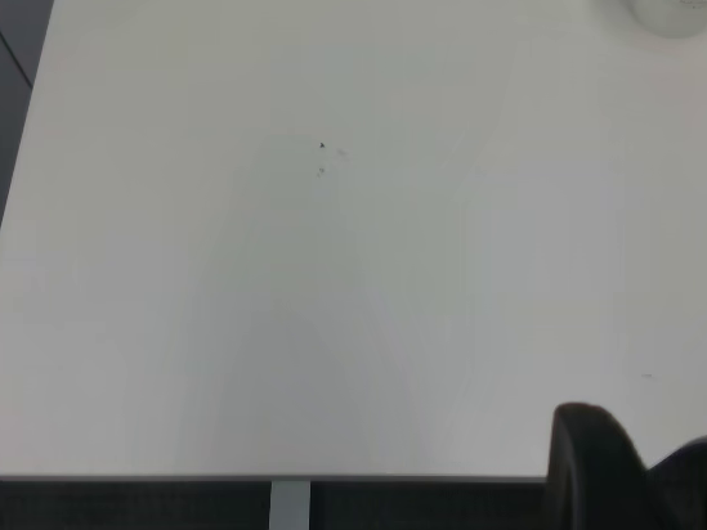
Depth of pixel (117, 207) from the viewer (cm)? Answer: Pixel (117, 207) sits about 54.5 centimeters away.
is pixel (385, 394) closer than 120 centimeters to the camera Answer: Yes.
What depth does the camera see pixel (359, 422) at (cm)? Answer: Pixel (359, 422) sits about 47.2 centimeters away.
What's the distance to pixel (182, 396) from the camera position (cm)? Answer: Pixel (182, 396) sits about 48.3 centimeters away.
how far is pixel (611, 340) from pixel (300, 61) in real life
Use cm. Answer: Roughly 30.3 centimeters.
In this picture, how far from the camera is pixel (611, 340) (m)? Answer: I'd estimate 0.491 meters.
